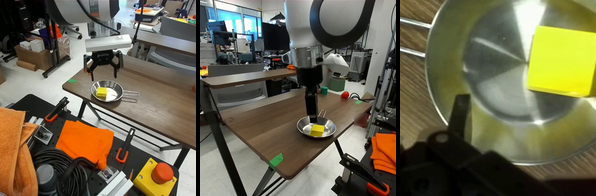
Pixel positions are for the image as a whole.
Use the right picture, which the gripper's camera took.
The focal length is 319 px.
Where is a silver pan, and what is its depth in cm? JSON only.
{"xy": [498, 83], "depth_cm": 23.5}
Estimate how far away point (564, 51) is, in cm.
20.2
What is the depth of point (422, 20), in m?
0.23
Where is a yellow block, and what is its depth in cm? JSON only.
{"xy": [564, 60], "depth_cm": 20.3}
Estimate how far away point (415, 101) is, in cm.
24.5
